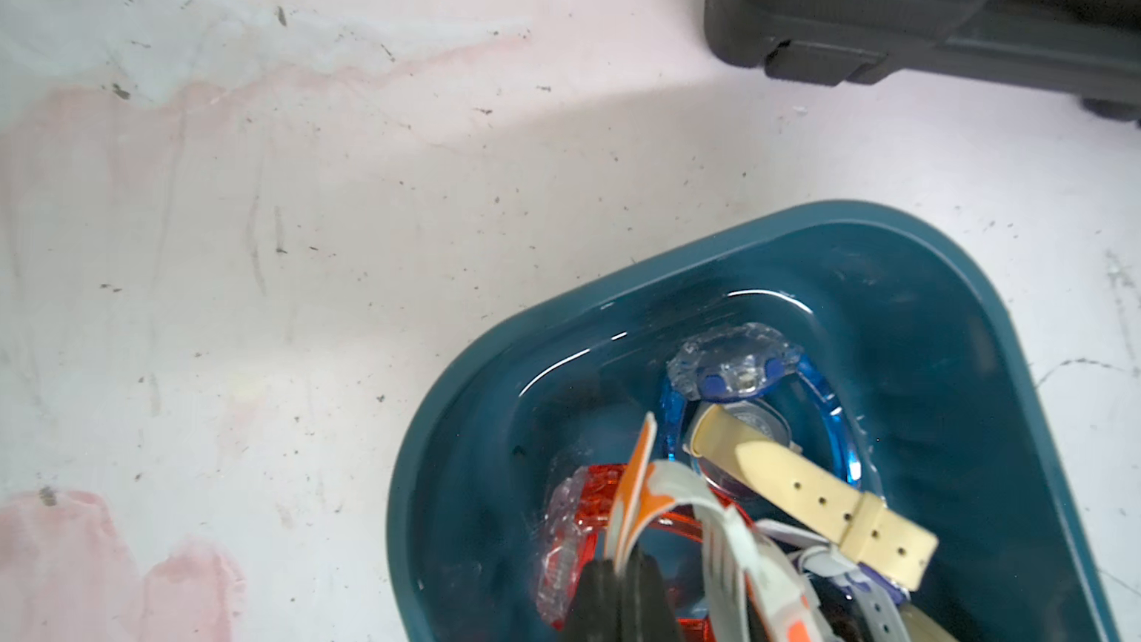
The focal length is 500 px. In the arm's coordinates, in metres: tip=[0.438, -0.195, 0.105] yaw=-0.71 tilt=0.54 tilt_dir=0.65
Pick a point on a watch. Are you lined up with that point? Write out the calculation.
Watch: at (771, 621)
Spot straight below the gripper: (596, 503)
Gap right in the image ≈ 0.029 m
Gap up in the image ≈ -0.006 m
Image right, in the arm's axes = (cos(yaw), sin(yaw)) = (cos(-0.71), sin(-0.71)) = (0.758, -0.652)
Image up, in the arm's axes = (-sin(yaw), cos(yaw)) = (0.652, 0.758)
Move = gap right · image right + gap up · image up = 0.029 · (0.758, -0.652) + (-0.006) · (0.652, 0.758) = (0.018, -0.023) m
Target = tip + move = (0.438, -0.195) + (0.018, -0.023) = (0.456, -0.218) m
Length of the move = √(0.018² + (-0.023)²) = 0.029 m
Lined up (within 0.02 m)? 0.029 ≥ 0.02, so no
